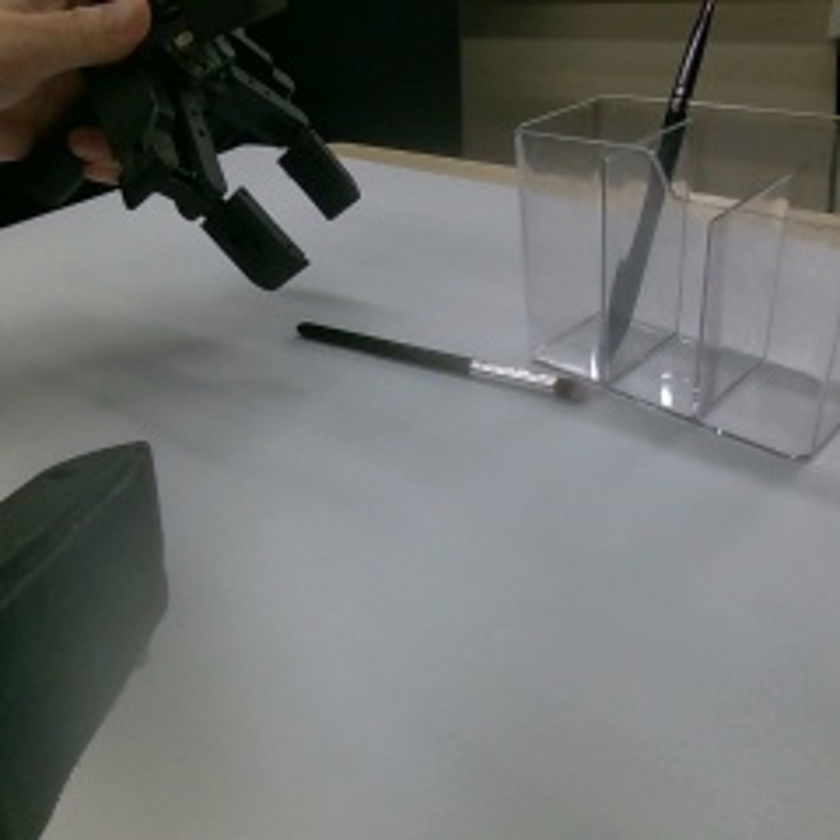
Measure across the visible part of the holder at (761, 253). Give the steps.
Real size ≈ 11.8 cm
Edge pixels: (696, 423), (726, 106)
Apparent size = √((726 - 696)² + (423 - 106)²) = 318 px
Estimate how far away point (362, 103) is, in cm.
125.3
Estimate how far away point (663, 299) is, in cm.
26.9
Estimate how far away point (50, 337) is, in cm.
40.7
